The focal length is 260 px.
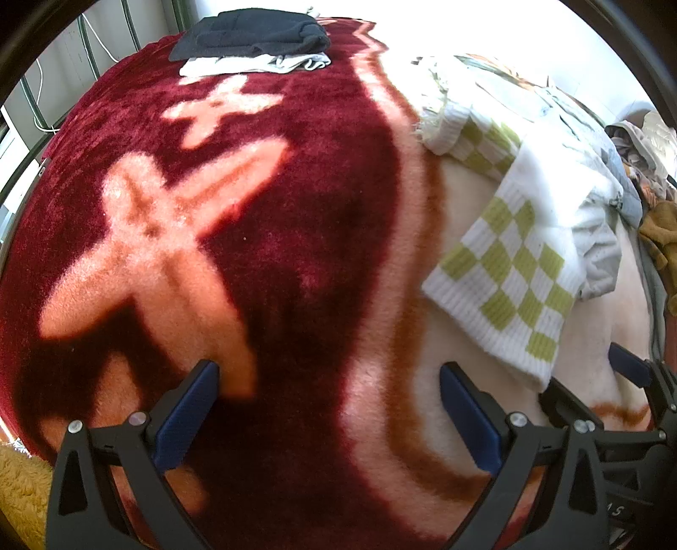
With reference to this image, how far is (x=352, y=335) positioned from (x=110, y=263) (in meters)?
0.13

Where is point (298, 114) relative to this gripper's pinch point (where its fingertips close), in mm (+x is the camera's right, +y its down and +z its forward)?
(-20, -151, 14)

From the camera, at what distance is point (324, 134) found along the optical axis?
0.447 ft

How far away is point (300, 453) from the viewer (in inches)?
3.35

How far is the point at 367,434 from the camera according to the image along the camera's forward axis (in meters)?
0.09

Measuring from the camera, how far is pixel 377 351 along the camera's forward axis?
10.1 cm

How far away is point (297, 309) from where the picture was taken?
4.14 inches

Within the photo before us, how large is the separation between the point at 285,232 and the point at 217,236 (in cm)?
3.3

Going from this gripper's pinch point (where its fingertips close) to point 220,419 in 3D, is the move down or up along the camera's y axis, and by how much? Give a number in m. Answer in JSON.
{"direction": "down", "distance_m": 0.018}

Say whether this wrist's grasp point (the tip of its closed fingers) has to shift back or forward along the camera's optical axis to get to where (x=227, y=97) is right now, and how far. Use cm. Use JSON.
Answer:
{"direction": "forward", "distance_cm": 2.5}

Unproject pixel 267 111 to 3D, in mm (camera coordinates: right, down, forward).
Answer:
(-42, -123, 147)

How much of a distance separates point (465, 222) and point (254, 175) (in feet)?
0.37

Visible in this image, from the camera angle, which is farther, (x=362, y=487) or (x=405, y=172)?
(x=405, y=172)

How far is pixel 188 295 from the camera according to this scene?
0.10 meters

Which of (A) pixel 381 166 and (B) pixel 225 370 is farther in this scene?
(A) pixel 381 166

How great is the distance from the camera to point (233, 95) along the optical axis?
0.16m

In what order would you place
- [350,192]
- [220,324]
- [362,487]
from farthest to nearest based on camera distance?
[350,192], [220,324], [362,487]

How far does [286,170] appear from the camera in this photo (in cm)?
12.7

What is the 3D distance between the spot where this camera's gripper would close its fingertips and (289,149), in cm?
11.7

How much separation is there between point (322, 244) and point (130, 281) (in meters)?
0.10

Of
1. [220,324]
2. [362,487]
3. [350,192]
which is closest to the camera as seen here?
[362,487]

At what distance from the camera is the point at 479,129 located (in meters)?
0.09

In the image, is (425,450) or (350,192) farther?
(350,192)

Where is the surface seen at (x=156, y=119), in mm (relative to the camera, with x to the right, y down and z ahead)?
(-142, -140, 146)

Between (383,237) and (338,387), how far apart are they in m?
0.07

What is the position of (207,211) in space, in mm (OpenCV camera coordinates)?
(-61, -39, 118)

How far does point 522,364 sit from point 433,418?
4.7 centimetres
